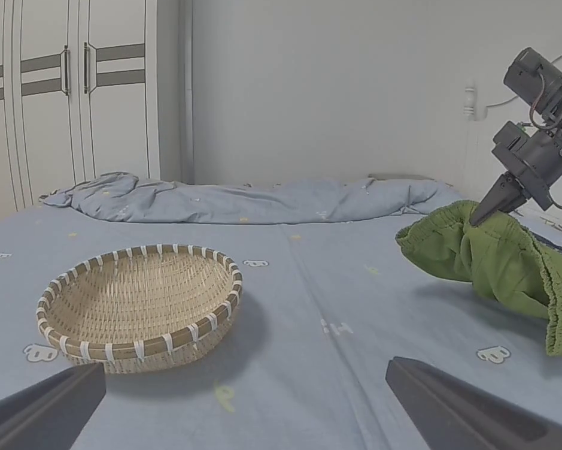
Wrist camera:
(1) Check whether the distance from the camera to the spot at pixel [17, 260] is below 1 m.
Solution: yes
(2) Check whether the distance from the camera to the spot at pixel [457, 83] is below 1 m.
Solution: no
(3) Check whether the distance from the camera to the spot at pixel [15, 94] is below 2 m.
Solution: yes
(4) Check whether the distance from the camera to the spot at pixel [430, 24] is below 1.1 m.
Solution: no
